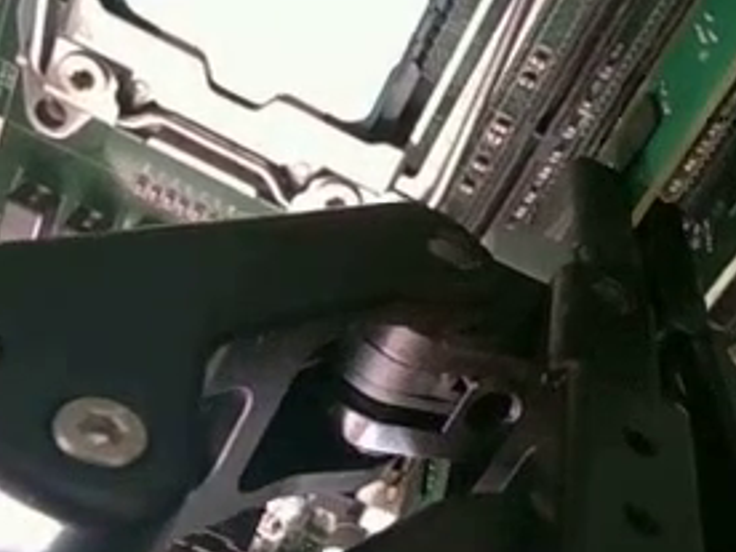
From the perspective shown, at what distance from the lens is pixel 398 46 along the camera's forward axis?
0.17 m

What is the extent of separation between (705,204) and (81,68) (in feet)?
0.34

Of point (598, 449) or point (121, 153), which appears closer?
point (598, 449)

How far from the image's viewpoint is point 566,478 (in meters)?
0.09

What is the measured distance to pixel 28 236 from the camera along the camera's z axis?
201 mm

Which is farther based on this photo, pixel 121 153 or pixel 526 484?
pixel 121 153

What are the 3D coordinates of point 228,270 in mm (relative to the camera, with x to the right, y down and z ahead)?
(-12, 0, 100)

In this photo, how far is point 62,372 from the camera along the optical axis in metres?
0.08

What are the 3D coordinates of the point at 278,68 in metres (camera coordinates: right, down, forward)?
(-0.014, -0.033, 0.173)

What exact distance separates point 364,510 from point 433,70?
10.0 centimetres

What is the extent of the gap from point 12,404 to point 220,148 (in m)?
0.11

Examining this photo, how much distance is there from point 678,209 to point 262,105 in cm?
7.0

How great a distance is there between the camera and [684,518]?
85 mm

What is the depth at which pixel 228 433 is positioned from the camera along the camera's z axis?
0.331 feet

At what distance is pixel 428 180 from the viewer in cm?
18.2

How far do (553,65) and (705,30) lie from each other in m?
0.03

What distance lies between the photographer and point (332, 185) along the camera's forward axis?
183 mm

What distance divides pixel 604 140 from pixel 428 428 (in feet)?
0.25

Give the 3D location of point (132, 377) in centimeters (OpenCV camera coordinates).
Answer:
(-1.8, 0.8, 8.4)

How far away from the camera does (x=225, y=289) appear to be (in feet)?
0.32
